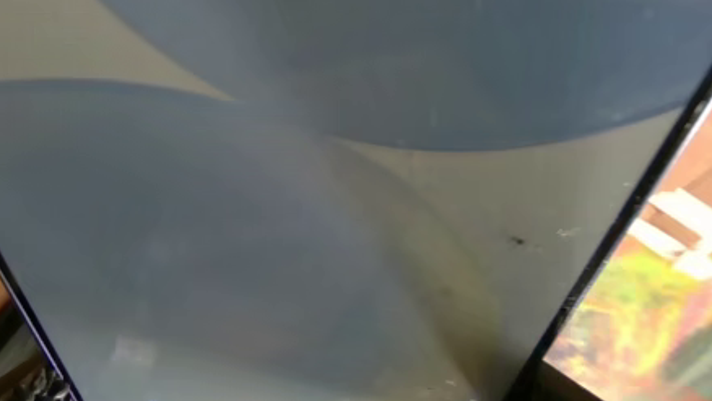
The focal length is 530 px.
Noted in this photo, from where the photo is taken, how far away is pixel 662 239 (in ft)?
3.437

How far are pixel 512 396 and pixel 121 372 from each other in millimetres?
64

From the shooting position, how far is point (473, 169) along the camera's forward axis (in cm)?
6.3

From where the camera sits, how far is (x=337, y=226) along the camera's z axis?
0.218 feet

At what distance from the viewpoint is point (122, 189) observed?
60 millimetres

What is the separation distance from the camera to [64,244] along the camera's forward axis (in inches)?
2.54

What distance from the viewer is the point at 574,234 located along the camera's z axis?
70mm

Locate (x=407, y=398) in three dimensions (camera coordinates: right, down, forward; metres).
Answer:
(0.008, 0.033, 0.091)

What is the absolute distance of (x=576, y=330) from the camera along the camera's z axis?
1.261 m

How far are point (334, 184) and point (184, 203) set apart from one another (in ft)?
0.060

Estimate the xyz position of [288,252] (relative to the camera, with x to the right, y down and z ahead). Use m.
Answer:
(-0.009, 0.007, 0.069)

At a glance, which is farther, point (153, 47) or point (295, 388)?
point (295, 388)

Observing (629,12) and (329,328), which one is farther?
(329,328)

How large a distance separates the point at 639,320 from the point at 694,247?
231 millimetres

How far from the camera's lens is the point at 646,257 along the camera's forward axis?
108.4 centimetres

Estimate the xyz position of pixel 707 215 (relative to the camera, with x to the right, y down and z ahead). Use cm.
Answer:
(61.4, 2.5, 99.4)

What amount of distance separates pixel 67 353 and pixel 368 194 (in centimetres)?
5.4

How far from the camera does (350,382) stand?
8.7 cm

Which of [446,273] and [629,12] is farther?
[446,273]

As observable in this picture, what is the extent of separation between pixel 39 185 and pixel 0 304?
12.57 inches

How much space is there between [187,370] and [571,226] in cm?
6.0
